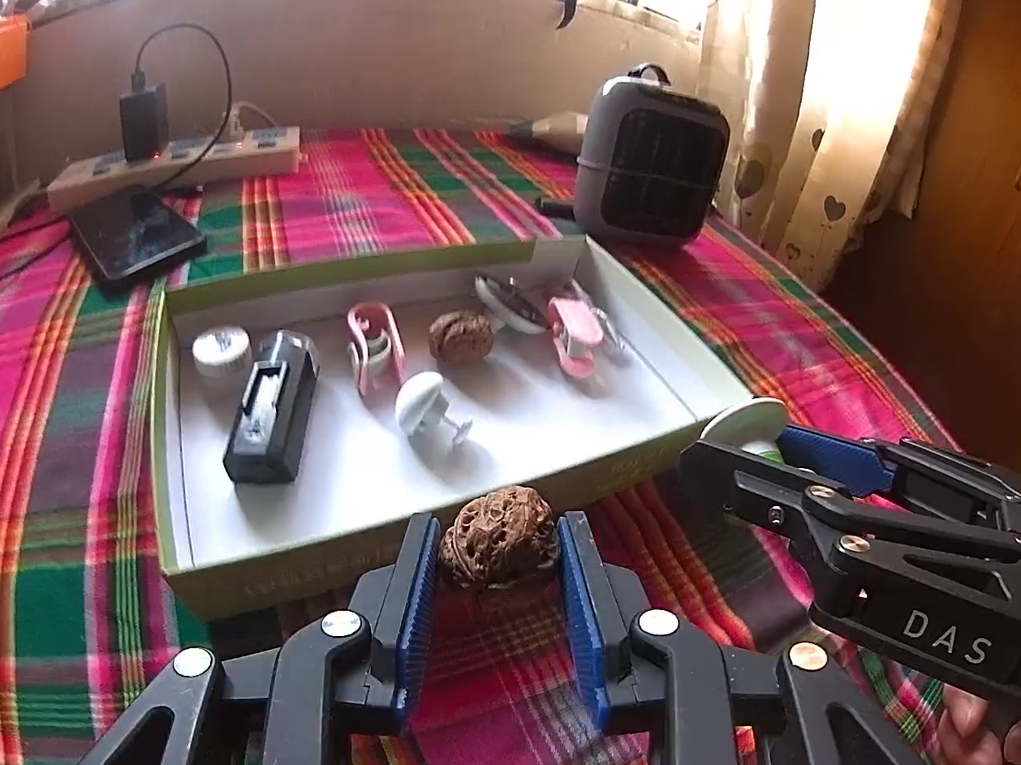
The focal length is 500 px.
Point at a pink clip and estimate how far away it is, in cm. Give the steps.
Pixel: (372, 331)
Edge pixels: (348, 353), (400, 338)
Apparent span = sqrt((400 - 348)^2 + (353 - 338)^2) = 54 px
True span ≈ 2.5 cm
Distance from the camera = focal length * true span / apparent span = 500 * 2.5 / 54 = 23.1 cm
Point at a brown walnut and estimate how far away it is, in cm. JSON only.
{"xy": [503, 539], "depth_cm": 10.8}
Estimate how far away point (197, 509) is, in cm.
15.8
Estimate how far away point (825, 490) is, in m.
0.106
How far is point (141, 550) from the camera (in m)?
0.143
